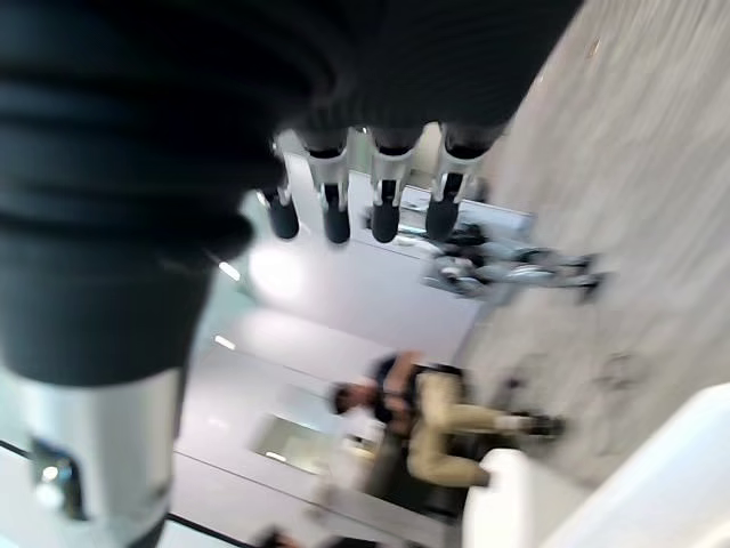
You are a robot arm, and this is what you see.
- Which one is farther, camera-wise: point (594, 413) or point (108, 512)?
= point (594, 413)
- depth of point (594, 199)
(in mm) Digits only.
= 1580
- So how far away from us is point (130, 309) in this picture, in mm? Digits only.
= 62
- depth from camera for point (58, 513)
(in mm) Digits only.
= 88
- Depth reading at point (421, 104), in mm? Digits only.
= 74
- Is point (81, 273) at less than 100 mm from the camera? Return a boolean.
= true
